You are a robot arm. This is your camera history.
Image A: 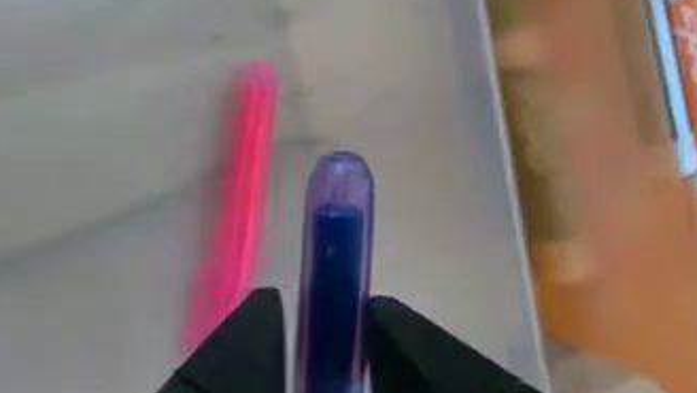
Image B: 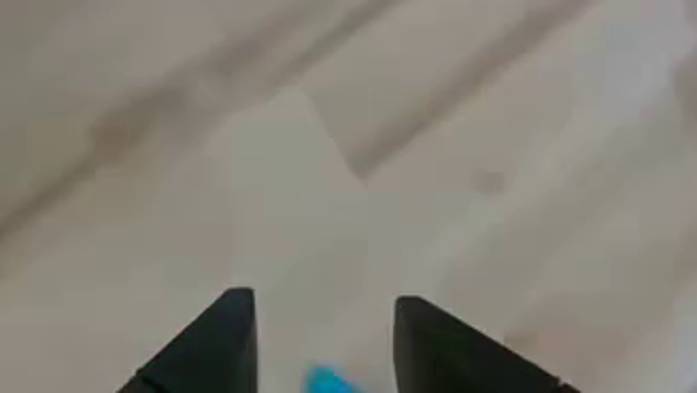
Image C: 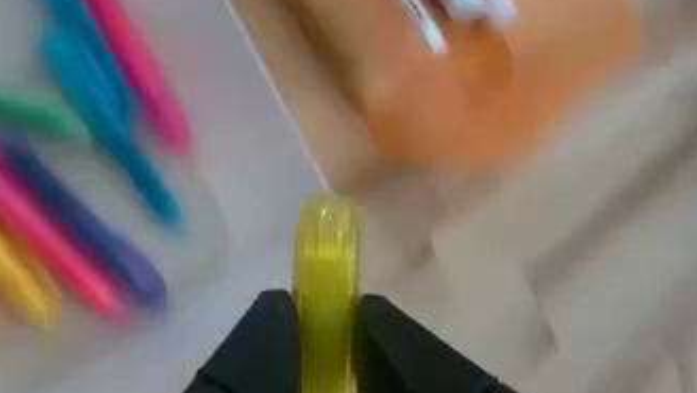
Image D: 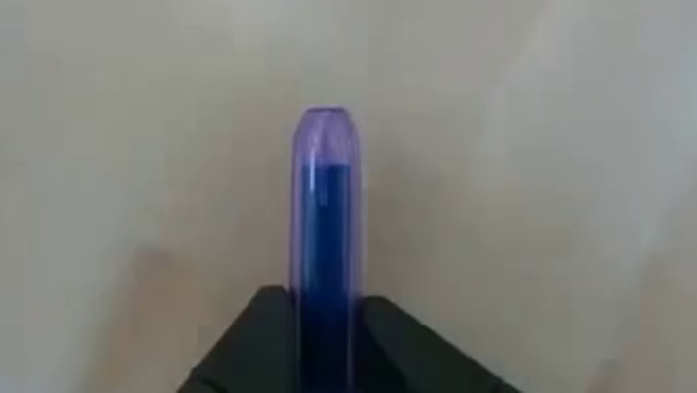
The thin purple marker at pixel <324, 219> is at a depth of 10 cm.
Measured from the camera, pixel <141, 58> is 11 cm away.
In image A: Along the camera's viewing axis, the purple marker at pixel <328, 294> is 10 cm out.
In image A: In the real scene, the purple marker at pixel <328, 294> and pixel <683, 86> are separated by 24 cm, point to point.
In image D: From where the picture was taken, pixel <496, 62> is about 12 cm away.
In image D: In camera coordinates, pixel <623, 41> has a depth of 13 cm.
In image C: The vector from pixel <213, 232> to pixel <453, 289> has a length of 13 cm.
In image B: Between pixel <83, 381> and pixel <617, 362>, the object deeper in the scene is pixel <617, 362>.
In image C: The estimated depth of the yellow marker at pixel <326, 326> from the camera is 10 cm.
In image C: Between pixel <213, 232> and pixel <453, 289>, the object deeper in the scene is pixel <453, 289>.
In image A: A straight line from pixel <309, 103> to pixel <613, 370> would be 19 cm long.
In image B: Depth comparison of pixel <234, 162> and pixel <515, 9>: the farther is pixel <515, 9>.
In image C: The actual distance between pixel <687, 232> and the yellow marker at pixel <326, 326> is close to 40 cm.
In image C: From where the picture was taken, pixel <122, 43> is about 26 cm away.
